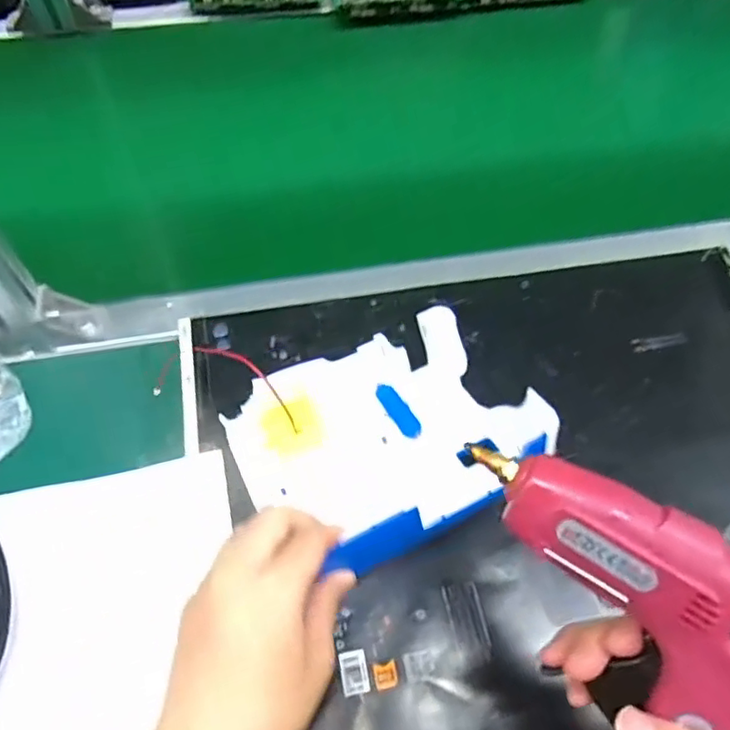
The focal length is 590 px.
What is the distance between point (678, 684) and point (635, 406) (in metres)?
0.27

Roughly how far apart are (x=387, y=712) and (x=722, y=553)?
0.760ft

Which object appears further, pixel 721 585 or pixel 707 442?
pixel 707 442

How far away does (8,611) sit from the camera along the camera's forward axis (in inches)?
15.04

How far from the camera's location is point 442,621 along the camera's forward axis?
0.39m

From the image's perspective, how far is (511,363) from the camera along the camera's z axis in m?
0.48

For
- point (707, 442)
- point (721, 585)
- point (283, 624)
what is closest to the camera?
point (721, 585)

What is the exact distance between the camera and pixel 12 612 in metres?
0.38

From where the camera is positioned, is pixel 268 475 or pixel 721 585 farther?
pixel 268 475

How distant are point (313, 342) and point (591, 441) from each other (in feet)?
0.77

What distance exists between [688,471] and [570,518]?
0.26 m

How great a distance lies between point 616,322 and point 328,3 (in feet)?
1.76

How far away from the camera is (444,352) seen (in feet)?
1.44

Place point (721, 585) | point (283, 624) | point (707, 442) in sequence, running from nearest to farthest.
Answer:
point (721, 585)
point (283, 624)
point (707, 442)

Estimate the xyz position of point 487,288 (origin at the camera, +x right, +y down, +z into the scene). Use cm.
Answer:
(10.6, -6.6, 51.2)

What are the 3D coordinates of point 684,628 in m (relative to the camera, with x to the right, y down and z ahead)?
(0.124, 0.102, 0.230)

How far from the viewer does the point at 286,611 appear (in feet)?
0.91

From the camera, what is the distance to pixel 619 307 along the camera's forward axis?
510 mm

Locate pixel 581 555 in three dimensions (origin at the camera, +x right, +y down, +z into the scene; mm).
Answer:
(89, 78, 244)

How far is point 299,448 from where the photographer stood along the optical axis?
410 millimetres

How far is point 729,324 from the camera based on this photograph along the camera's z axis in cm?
50.0

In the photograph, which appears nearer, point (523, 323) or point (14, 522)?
point (14, 522)
